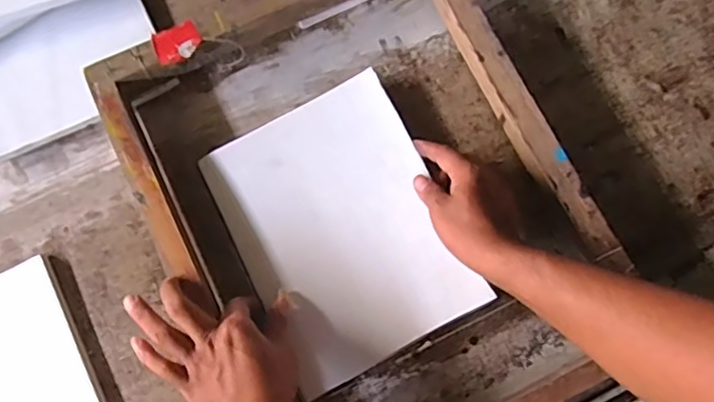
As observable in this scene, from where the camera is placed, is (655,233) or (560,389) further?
(655,233)

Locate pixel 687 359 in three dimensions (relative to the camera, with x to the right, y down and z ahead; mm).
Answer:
(223, 107, 410)

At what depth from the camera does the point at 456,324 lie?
0.608 meters

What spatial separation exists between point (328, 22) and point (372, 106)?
0.125 m

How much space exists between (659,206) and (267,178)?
40.6 cm

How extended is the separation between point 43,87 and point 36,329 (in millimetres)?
252

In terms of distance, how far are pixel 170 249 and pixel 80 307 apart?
0.393 ft

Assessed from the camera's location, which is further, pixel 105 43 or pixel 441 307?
pixel 105 43

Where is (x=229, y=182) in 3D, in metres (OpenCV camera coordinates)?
(-0.131, -0.019, 0.634)

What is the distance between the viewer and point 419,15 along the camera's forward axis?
691mm

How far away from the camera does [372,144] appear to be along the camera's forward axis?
0.628m

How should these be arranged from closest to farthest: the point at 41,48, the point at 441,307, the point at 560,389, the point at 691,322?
the point at 691,322 → the point at 560,389 → the point at 441,307 → the point at 41,48

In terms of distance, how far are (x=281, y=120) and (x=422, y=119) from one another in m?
0.152

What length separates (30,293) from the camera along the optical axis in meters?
0.611

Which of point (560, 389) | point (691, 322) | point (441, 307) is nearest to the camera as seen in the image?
point (691, 322)

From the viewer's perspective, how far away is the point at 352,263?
620mm

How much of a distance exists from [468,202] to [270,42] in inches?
11.61

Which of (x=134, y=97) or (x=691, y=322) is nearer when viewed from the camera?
(x=691, y=322)

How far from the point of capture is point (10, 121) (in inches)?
25.30

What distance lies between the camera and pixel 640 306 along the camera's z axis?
0.438 meters

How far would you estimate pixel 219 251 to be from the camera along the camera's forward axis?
631 mm

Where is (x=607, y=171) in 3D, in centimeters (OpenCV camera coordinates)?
(26.1, -3.0, 63.6)

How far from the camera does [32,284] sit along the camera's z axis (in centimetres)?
61.3
